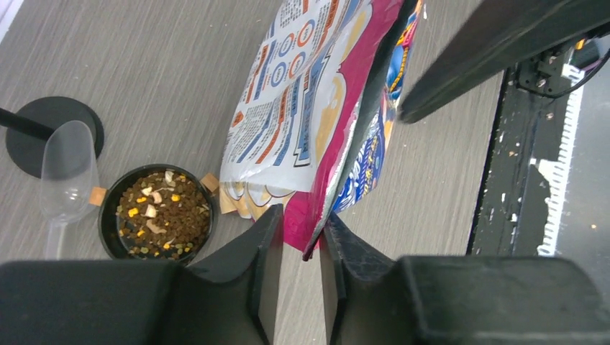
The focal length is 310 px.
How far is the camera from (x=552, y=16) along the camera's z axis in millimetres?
88

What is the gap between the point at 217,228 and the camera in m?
0.412

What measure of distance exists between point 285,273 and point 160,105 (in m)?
0.288

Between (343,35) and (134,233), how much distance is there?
0.334 meters

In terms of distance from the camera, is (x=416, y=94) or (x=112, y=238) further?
(x=112, y=238)

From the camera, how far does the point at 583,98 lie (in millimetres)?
507

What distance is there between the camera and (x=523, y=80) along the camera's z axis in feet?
1.617

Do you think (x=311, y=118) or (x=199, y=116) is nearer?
(x=311, y=118)

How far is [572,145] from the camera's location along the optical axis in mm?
492

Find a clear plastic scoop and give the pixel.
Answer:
[69,172]

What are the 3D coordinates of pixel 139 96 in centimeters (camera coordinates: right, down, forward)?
(-22.9, -10.6, 42.8)

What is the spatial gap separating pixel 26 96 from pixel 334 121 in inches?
18.90

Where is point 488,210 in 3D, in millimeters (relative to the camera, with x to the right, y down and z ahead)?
(273, 56, 461)

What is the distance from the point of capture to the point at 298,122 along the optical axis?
20.1 centimetres

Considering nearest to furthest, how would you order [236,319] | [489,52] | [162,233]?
[236,319] → [489,52] → [162,233]

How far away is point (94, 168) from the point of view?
1.227 ft

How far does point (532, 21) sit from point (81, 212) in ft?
1.481

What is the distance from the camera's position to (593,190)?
0.484 metres
